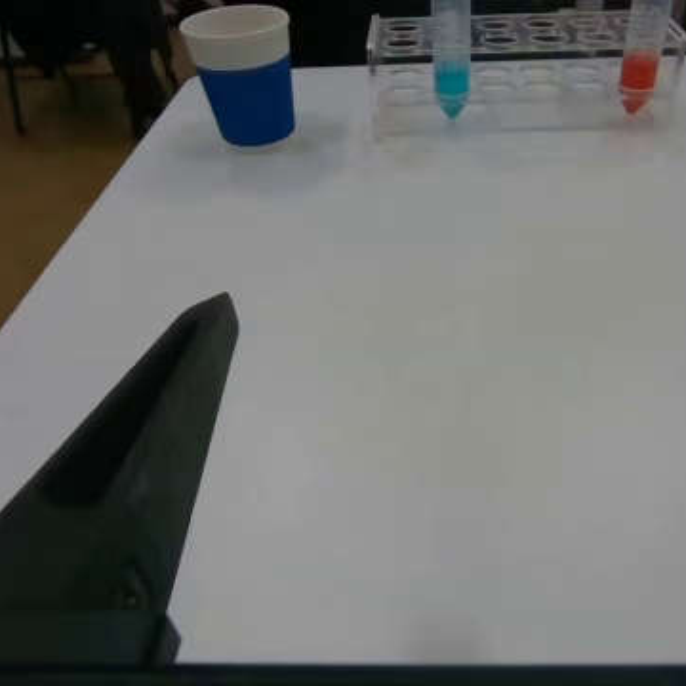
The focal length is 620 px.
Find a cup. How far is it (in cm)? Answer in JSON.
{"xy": [246, 101], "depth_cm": 45.2}
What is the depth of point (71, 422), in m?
0.291
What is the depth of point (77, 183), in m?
1.948
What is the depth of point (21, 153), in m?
2.123
